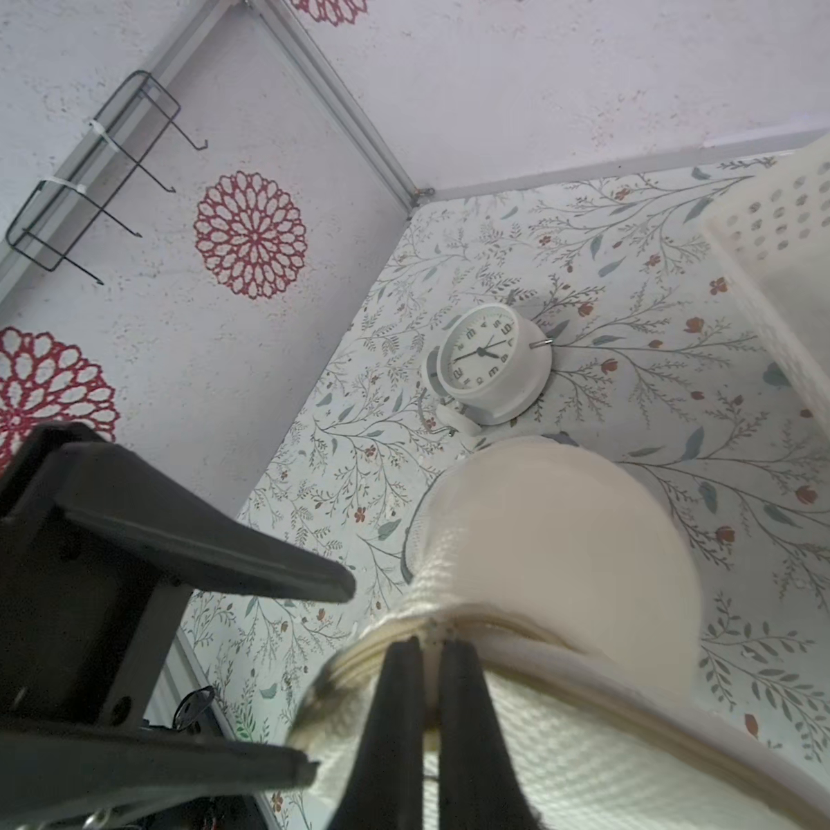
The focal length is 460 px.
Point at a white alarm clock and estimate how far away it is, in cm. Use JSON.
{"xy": [488, 370], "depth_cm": 46.2}
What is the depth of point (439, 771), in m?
0.067
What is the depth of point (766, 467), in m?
0.320
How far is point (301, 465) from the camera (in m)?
0.652
